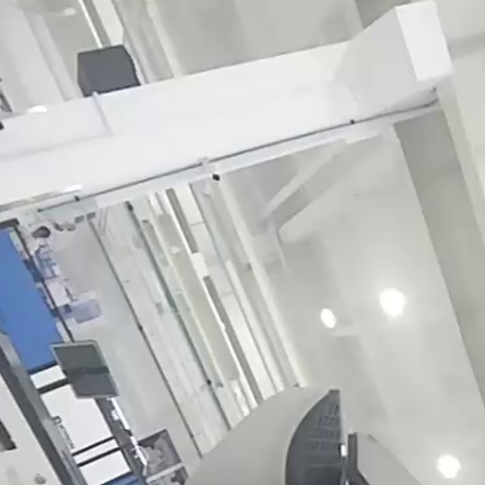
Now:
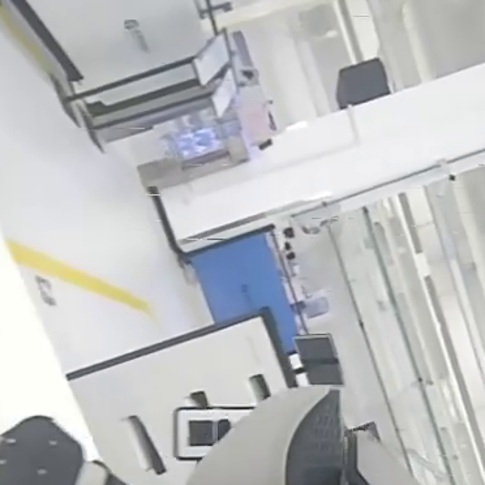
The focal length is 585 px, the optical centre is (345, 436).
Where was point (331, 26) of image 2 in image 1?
[69, 4]
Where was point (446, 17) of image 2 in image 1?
[195, 12]
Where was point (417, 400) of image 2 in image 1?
[209, 404]
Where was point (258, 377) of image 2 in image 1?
out of view
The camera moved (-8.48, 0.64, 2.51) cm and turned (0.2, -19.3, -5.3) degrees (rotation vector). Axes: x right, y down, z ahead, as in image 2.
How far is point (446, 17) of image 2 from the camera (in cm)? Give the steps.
Match in image 1: (195, 12)
Lens distortion: small
Corrected for the turn = (195, 12) rotated by (-0.2, 19.3, 5.3) degrees = (434, 20)
Shift in x = 434 − 446 = -12 px
Pixels from centre = 434 − 345 = 89 px
Depth = (focal length × move right − pixels from centre × move ahead) / shift = (585 × (-8.48) − 89 × 2.51) / (-12) = (-4960.8 − 223.39) / (-12) = -5184.19 / (-12) = 432.0 cm
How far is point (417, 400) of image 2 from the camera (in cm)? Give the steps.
Match in image 1: (209, 404)
Lens distortion: small
Corrected for the turn = (209, 404) rotated by (-0.2, 19.3, 5.3) degrees = (412, 404)
Shift in x = 412 − 417 = -5 px, too small to triangulate
Depth ≈ 534.4 cm
